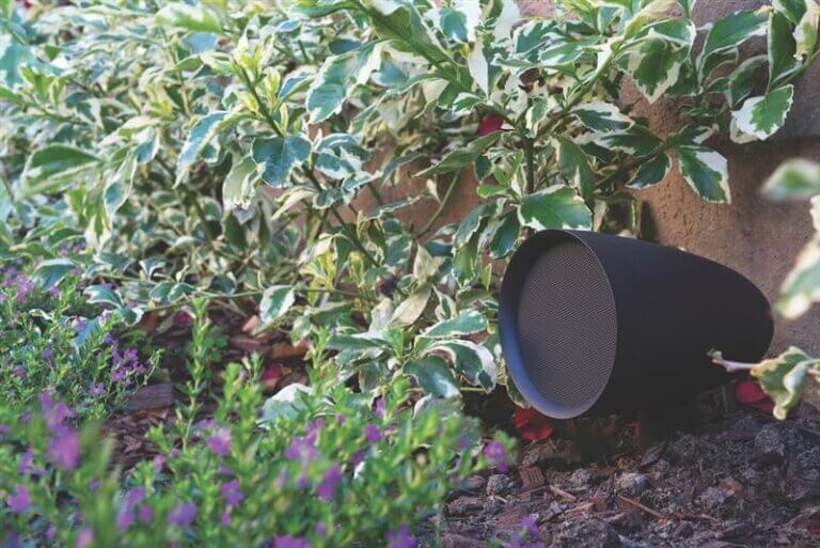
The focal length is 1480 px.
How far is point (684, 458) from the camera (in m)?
1.170
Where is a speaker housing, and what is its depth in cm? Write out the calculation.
Pixel: (620, 324)
Edge pixels: (499, 322), (772, 324)
Size in the image = √((772 − 499)² + (324 − 322)²) = 273 px
Real size ≈ 21.0 cm
Depth = focal length × real size ÷ size in the image = 1480 × 21.0 ÷ 273 = 113.8 cm
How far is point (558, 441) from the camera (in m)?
1.270
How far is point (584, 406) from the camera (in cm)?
112.7
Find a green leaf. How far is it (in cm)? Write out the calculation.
Pixel: (461, 156)
Edge pixels: (416, 176), (500, 134)
Size in the image = √((500 − 416)² + (176 − 134)²) = 94 px
Real size ≈ 7.9 cm
Depth = focal length × real size ÷ size in the image = 1480 × 7.9 ÷ 94 = 124.4 cm
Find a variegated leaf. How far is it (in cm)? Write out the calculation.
Pixel: (554, 209)
Edge pixels: (518, 208), (590, 212)
Size in the image = √((590 − 518)² + (212 − 208)²) = 72 px
Real size ≈ 5.9 cm
Depth = focal length × real size ÷ size in the image = 1480 × 5.9 ÷ 72 = 121.3 cm
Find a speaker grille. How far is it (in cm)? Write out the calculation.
Pixel: (568, 327)
Edge pixels: (564, 241), (570, 415)
Size in the image = √((570 − 564)² + (415 − 241)²) = 174 px
Real size ≈ 13.4 cm
Depth = focal length × real size ÷ size in the image = 1480 × 13.4 ÷ 174 = 114.0 cm
